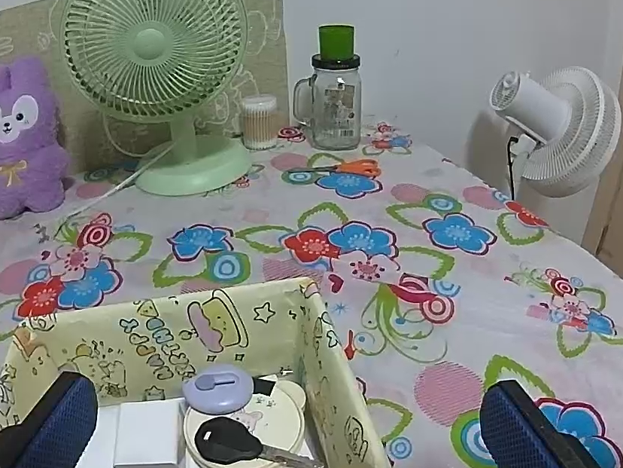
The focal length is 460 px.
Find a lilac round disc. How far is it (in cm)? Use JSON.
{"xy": [216, 387], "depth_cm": 27.5}
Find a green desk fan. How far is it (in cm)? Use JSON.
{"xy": [159, 63], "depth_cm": 46.0}
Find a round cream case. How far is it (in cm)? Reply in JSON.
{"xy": [274, 421], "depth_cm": 26.5}
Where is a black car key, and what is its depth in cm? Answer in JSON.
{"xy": [233, 442], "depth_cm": 24.4}
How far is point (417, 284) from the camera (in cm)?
42.1
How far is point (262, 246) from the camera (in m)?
0.479
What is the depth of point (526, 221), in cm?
50.8
